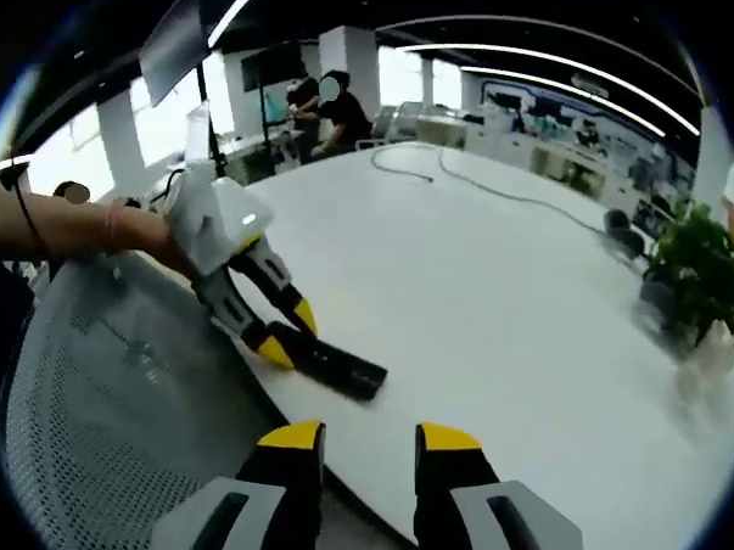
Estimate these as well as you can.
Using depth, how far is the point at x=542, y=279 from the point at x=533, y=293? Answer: 4.9 cm
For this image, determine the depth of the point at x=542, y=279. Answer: 35.1 cm
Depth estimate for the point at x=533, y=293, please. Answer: 32.8 cm
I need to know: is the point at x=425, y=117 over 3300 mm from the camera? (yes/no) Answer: No
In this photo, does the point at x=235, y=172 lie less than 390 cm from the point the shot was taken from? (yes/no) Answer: Yes
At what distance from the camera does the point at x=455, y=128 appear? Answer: 224.4 cm
